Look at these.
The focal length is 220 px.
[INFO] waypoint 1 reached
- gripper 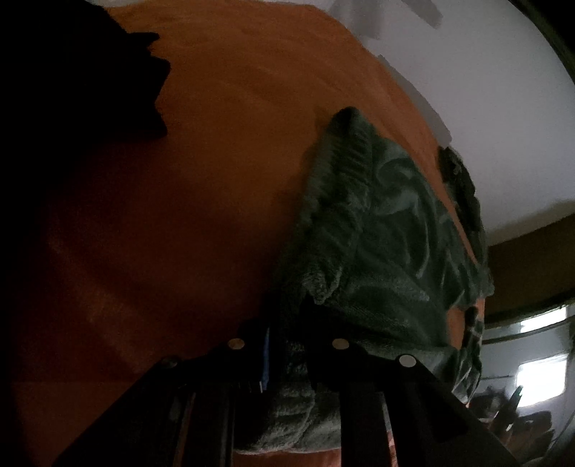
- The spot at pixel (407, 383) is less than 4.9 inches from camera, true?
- yep
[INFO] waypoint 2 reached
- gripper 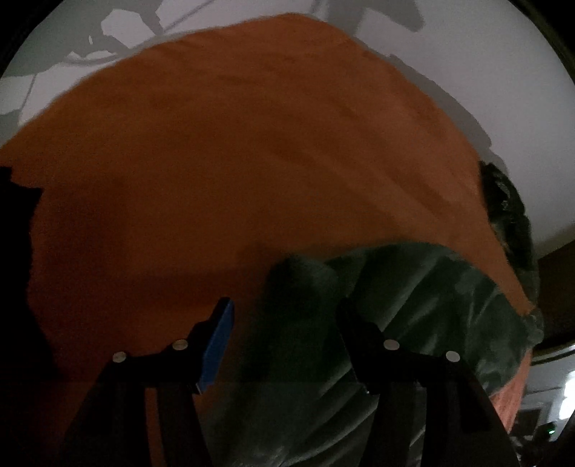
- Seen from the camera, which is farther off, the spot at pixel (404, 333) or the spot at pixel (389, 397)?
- the spot at pixel (404, 333)
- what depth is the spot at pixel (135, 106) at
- 7.3 inches
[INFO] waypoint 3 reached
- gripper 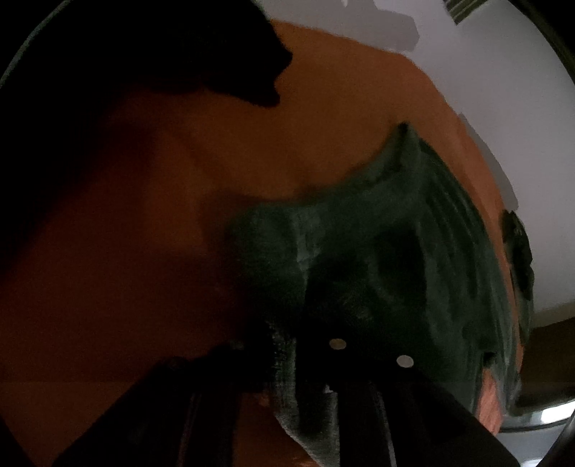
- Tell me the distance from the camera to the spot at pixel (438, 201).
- 9.8 inches
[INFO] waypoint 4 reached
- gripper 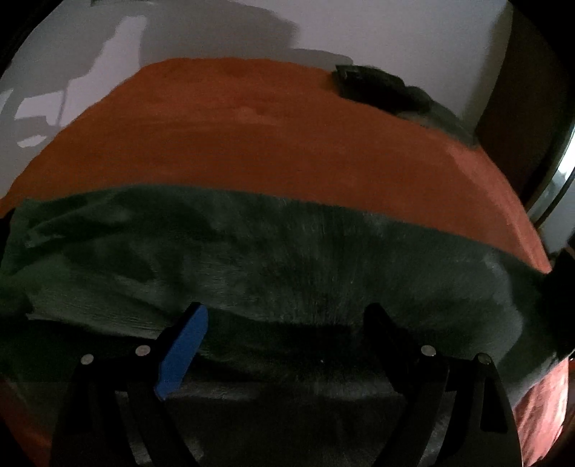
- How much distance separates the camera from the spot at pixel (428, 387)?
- 1.9 inches
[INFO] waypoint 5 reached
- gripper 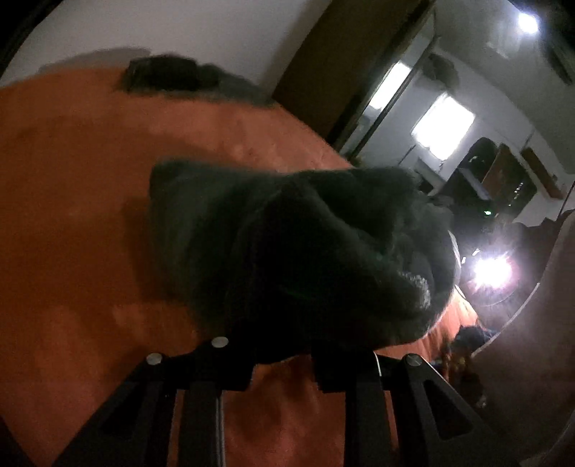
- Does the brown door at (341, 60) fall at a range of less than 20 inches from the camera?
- nope
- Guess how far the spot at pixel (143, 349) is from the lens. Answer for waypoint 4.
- 2.5 inches
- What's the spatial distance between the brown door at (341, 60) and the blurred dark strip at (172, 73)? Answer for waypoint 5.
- 39.5 inches
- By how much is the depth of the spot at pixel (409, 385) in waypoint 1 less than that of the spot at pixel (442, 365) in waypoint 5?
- 8.0 inches
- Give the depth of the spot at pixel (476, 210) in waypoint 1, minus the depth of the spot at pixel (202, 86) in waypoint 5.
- 8.9 inches
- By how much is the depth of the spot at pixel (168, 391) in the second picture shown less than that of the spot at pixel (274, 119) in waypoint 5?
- 23.7 inches
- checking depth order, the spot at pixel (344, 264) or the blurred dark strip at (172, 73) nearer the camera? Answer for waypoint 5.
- the spot at pixel (344, 264)
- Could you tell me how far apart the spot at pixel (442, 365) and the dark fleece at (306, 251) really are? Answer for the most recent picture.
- 14.5 inches
